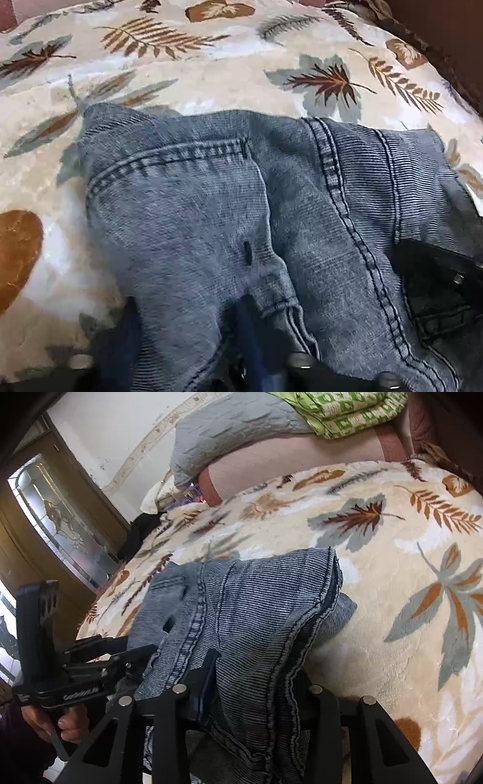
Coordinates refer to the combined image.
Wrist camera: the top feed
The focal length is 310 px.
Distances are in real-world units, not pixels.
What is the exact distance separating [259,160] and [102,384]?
122 mm

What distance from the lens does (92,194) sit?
0.124 m

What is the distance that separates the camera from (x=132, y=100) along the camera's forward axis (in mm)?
264

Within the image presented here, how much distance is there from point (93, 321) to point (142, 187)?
0.255ft

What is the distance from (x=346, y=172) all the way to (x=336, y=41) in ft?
1.311

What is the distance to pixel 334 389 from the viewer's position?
65mm

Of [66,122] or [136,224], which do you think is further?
[66,122]

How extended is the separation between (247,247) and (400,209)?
0.094m

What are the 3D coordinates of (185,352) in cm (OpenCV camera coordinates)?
(-1.9, 5.8, 10.0)

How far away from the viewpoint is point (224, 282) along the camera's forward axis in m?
0.120

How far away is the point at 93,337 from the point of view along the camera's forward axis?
0.129 meters

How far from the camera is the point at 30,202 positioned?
0.570ft

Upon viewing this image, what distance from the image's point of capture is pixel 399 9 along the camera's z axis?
0.636 m

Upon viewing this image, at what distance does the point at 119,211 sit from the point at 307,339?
0.096 metres

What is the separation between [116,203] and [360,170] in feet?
0.410

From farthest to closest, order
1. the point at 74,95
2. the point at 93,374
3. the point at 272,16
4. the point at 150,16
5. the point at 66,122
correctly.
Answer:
the point at 272,16 > the point at 150,16 > the point at 74,95 > the point at 66,122 > the point at 93,374

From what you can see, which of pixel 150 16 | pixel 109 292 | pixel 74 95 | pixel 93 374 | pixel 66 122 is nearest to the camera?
pixel 93 374

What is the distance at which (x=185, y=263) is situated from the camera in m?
0.118

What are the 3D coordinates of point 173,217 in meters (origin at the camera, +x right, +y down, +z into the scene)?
(-0.029, 0.009, 0.125)

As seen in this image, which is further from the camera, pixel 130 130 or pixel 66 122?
pixel 66 122

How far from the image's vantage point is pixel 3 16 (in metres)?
0.387

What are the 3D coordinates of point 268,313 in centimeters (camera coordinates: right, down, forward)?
(1.2, 4.8, 11.7)

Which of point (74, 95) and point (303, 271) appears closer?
point (303, 271)
